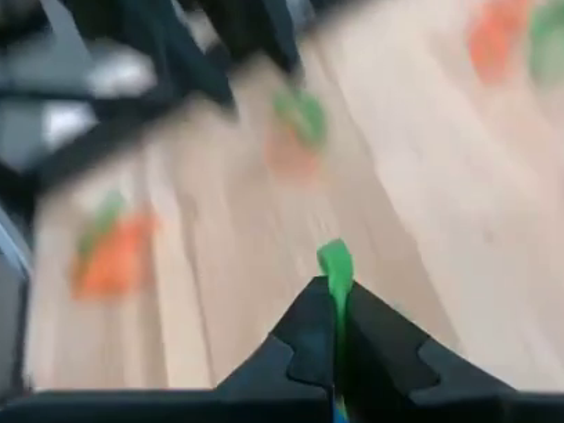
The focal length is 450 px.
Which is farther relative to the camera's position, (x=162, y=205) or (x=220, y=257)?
(x=162, y=205)

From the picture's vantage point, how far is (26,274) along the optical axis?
0.552 m

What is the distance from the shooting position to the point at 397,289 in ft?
1.067

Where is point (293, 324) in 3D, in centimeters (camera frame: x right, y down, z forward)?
(0.2, 2.0, 7.8)

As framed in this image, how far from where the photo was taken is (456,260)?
0.315 metres

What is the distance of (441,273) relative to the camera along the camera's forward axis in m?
0.316

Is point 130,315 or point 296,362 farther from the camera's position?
point 130,315

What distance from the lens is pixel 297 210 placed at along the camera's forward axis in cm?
40.3

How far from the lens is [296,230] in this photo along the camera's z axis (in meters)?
0.393

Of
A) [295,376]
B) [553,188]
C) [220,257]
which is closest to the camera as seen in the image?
[295,376]

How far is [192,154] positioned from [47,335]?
0.250 meters

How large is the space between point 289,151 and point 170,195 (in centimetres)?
14.5

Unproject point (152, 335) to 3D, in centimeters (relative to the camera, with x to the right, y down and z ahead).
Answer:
(-11.9, 11.4, 41.5)

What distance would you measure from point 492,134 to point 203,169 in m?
0.287

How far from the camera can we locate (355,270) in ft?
1.143

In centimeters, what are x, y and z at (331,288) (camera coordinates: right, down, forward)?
(1.1, 1.7, 9.6)

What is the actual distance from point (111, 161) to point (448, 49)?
41.8 centimetres

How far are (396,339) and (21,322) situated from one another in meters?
0.550

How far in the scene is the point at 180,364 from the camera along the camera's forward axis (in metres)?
0.385

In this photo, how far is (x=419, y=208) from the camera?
34.7 centimetres

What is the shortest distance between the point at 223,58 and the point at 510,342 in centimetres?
43.5

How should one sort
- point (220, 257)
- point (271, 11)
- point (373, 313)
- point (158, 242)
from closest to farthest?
1. point (373, 313)
2. point (271, 11)
3. point (220, 257)
4. point (158, 242)

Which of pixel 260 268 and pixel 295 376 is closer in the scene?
pixel 295 376
